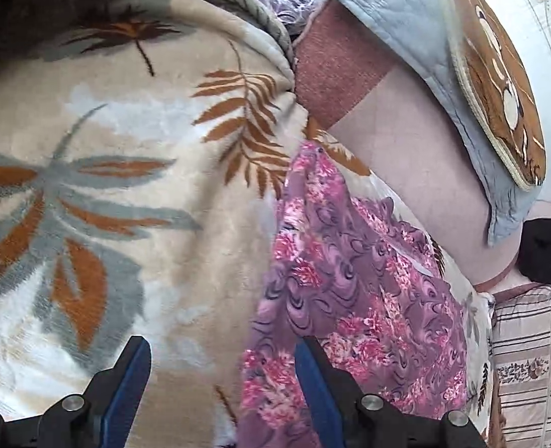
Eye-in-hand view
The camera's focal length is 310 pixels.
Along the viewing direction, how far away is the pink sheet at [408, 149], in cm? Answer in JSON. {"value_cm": 40.4}
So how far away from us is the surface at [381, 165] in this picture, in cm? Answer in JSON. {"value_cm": 42.9}
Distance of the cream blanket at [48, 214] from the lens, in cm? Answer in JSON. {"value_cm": 11.8}
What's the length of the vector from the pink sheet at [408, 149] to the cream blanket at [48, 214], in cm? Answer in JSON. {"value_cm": 42.5}
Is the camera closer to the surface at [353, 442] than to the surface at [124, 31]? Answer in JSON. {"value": true}
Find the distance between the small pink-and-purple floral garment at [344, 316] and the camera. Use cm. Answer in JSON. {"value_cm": 21.8}
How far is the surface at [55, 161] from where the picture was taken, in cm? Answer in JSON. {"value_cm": 12.9}
